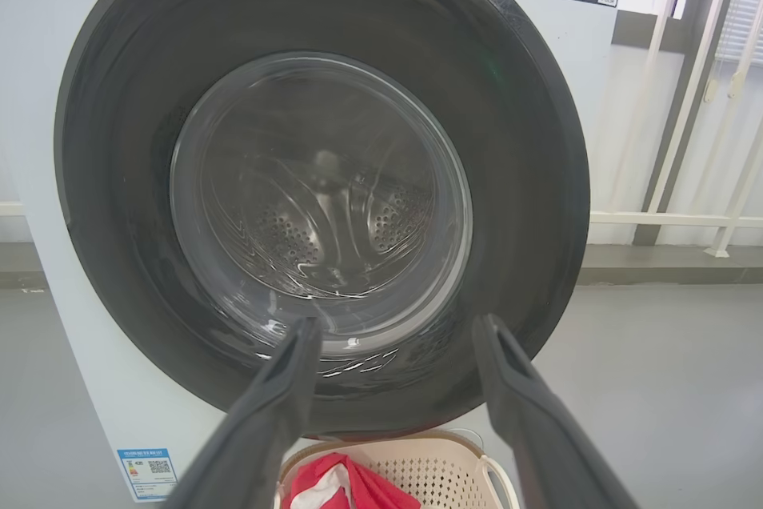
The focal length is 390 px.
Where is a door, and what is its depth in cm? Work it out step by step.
Pixel: (525, 185)
Endpoints: (62, 210), (589, 210)
Span in the image = 589 - 62 = 527 px
True span ~ 46.8 cm
Distance = focal length * true span / span in the image = 390 * 46.8 / 527 = 34.6 cm
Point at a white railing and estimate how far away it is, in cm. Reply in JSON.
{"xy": [725, 219], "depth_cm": 148.6}
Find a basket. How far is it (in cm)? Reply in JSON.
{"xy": [477, 473], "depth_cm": 52.9}
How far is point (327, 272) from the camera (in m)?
0.477
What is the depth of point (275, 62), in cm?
34.0
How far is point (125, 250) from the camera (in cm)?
37.8
